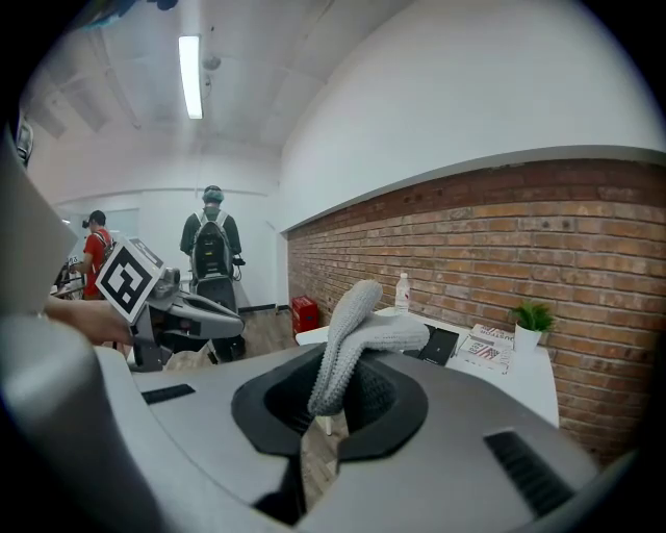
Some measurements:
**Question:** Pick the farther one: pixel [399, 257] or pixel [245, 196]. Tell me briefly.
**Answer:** Pixel [245, 196] is more distant.

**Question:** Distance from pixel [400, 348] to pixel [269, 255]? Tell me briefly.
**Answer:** 2.98 m

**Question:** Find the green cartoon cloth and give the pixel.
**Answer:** This photo doesn't show any green cartoon cloth.

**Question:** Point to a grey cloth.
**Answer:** [352, 333]

